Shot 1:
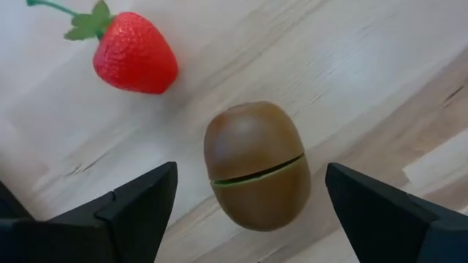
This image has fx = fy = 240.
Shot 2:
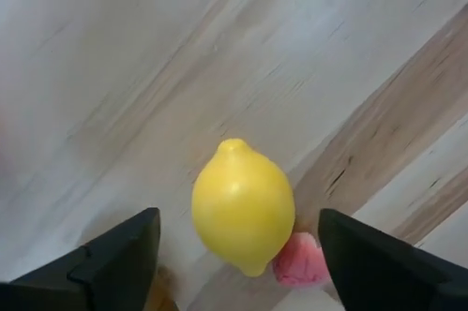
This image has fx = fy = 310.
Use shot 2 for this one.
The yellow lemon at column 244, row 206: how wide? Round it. Approx. 0.05 m.
